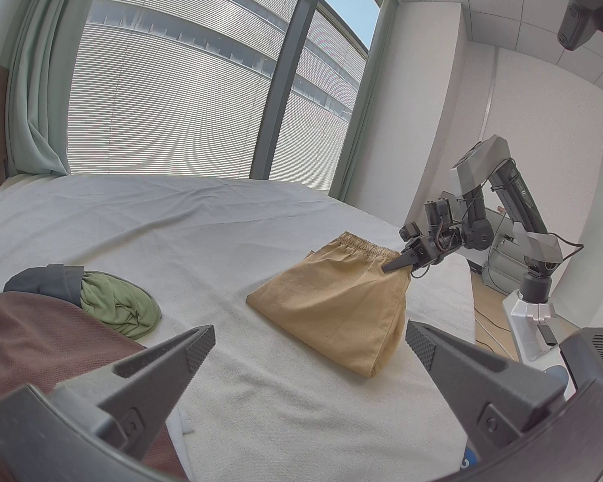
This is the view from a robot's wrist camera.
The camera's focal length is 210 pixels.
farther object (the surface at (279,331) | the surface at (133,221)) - The surface at (133,221).
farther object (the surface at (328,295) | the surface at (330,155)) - The surface at (330,155).
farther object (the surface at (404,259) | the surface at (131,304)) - The surface at (404,259).
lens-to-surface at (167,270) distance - 14.6 inches.
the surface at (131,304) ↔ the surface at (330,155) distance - 82.4 inches.
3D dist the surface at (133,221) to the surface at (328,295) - 21.3 inches.
